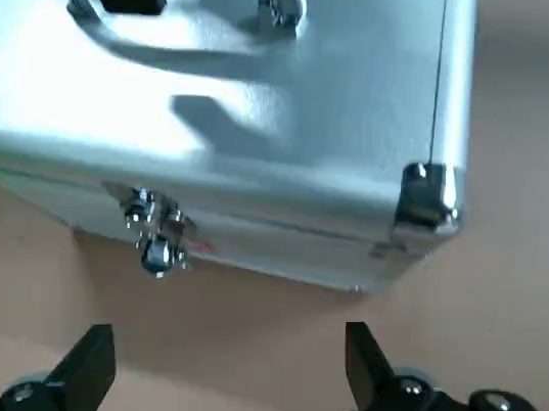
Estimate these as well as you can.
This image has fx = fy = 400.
Aiming the tool tip at the silver case located at (81,65) without moving forward requires 3 inches left and 4 inches up.
Along the gripper's pointing direction, the silver case located at (81,65) lies ahead of the fingertips by 1 inch.
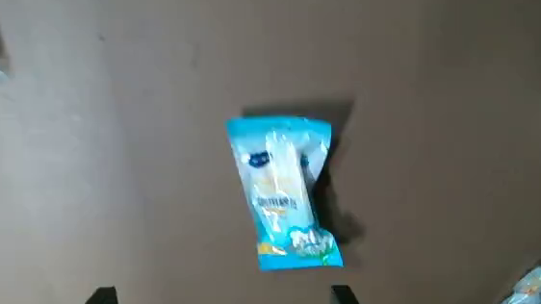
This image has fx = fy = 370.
Along the gripper's pointing direction, the swabs located at (282,193) lies ahead of the fingertips by 8 inches.
